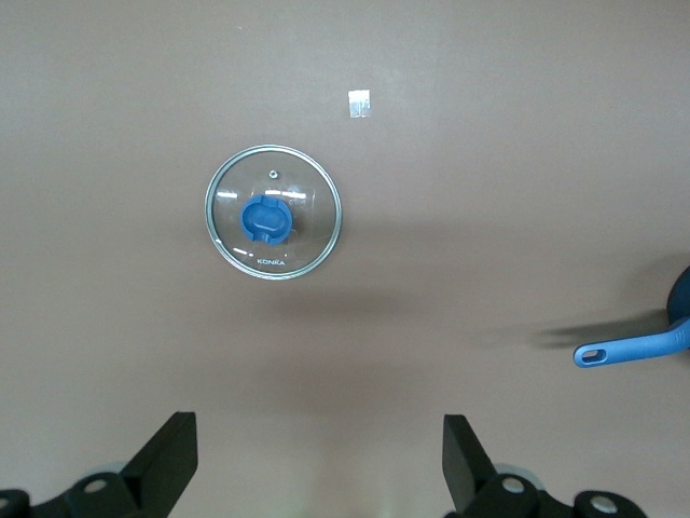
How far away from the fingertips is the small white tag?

42.2 centimeters

